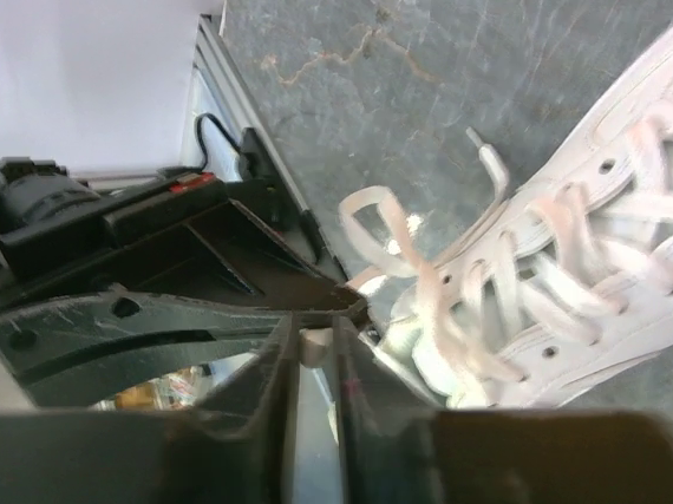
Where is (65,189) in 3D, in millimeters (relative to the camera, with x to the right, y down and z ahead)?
(-136, -31, 227)

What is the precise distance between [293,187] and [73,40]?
14.11 inches

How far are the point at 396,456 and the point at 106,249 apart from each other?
6.26 inches

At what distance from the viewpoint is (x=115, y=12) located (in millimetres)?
566

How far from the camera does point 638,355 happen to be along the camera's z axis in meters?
0.153

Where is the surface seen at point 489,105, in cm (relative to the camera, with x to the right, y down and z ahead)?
(8.7, -8.4, 26.8)

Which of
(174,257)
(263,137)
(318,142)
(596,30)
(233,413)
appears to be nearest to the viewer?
(233,413)

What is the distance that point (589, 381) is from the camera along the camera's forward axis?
0.159 m

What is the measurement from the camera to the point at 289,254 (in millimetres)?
179

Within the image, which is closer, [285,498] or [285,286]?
[285,498]

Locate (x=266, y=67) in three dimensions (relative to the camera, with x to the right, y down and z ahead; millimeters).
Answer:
(-76, -198, 497)

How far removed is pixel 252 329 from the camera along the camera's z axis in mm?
158

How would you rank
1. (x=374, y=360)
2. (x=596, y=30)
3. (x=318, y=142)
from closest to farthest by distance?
(x=374, y=360), (x=596, y=30), (x=318, y=142)

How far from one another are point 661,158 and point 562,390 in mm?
80

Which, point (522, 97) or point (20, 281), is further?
point (522, 97)

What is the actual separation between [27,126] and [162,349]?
63.3 cm

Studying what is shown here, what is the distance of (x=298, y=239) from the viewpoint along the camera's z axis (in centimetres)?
47.2

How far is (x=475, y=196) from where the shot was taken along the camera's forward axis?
287 millimetres

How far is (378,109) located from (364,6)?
0.076 m

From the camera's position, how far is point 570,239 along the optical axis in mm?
147

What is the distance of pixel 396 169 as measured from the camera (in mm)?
345

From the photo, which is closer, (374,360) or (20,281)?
(374,360)

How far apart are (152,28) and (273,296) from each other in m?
0.585
